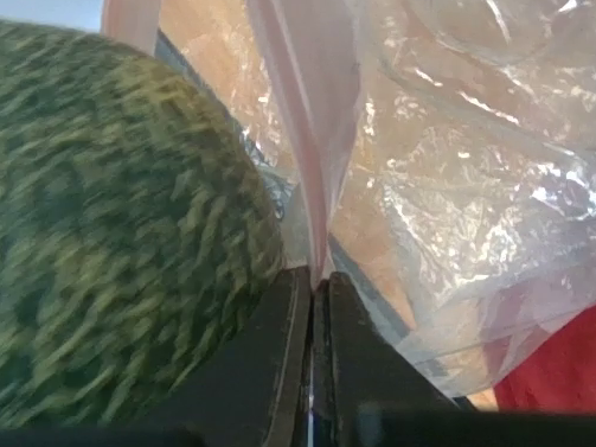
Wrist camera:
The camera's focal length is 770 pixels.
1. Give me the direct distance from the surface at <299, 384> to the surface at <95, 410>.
about 3.9 centimeters
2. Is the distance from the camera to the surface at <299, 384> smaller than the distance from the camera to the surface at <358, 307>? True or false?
true
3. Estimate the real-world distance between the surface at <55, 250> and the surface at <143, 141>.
about 2.4 centimeters
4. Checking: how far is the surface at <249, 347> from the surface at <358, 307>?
about 2.6 centimeters
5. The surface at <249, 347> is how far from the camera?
about 10.3 centimeters
